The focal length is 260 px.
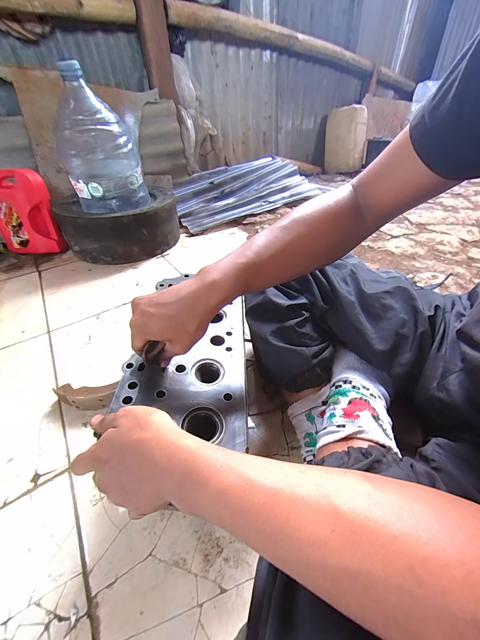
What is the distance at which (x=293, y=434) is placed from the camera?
44.0cm

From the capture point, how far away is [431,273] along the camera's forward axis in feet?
2.558

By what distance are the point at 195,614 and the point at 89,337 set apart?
1.828ft

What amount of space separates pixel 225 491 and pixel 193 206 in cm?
134.9

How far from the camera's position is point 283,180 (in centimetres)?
148.6

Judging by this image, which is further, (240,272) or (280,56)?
(280,56)

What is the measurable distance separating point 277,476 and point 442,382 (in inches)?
11.17

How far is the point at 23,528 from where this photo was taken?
0.346 meters

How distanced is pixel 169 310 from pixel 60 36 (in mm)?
1244

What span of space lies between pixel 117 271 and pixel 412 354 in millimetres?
894

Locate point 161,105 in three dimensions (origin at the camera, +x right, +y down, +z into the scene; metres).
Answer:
(-0.344, -0.935, 1.121)

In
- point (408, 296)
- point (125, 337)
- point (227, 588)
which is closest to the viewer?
point (227, 588)

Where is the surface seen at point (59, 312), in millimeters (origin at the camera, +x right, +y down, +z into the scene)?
(-507, -20, 722)

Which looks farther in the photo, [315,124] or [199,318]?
[315,124]

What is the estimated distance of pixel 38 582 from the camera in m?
0.305

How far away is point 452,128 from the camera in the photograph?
0.779 feet

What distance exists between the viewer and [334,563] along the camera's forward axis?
14.4 centimetres

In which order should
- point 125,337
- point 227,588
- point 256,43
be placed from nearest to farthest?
point 227,588
point 125,337
point 256,43

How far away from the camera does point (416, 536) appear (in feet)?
0.450

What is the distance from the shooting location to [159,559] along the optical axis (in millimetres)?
321

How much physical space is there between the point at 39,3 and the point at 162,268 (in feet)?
2.592

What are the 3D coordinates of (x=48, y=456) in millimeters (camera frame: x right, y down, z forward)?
(-312, 222, 418)

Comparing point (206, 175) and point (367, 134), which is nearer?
point (206, 175)
